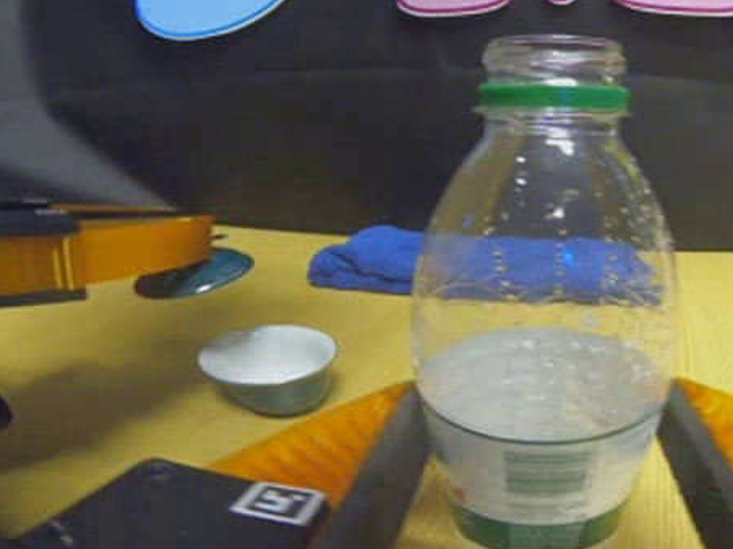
Prompt: Work out how far pixel [213, 174] is from the camera's viewpoint. [metres] Use a full sentence.
Response: The distance from the camera to pixel [213, 174] is 0.701 m.

Prompt: How far does the camera sit from pixel [560, 302]? [metres] Use a full sentence.
Response: Along the camera's viewing axis, pixel [560, 302] is 0.102 m out.

Prompt: what depth is pixel [707, 402] at
[metres] Use a full sentence.
Response: Pixel [707, 402] lies at roughly 0.111 m from the camera.

Prompt: pixel [642, 42] vs pixel [235, 109], which is further away
Use a full sentence.
Response: Of pixel [642, 42] and pixel [235, 109], the more distant from the viewpoint is pixel [235, 109].

Prompt: Tell me the distance from the viewpoint to pixel [519, 109]. [metres] Use a full sentence.
Response: In camera coordinates, pixel [519, 109] has a depth of 0.103 m.

Prompt: Estimate the distance that separates pixel [642, 42] and pixel [707, 402]. [metres] Use a full sentence.
Response: Going straight from pixel [642, 42] to pixel [707, 402] covers 0.501 m.

Prompt: How far into the scene is pixel [218, 31], counting from the camera? [metres] Use a full sentence.
Response: The range from the camera to pixel [218, 31] is 0.589 m.

